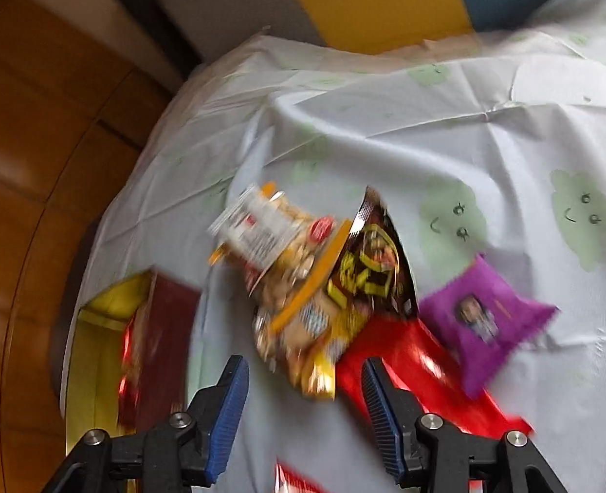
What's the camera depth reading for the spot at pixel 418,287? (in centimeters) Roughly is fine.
16 cm
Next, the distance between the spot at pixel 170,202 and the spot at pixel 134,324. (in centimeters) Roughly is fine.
18 cm
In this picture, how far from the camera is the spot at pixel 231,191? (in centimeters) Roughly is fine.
30 cm
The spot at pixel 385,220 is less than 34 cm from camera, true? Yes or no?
Yes
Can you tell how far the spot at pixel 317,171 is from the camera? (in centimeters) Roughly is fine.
25 cm
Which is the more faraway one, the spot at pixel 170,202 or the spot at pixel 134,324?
The spot at pixel 170,202
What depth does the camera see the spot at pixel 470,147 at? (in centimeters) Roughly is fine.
18 cm
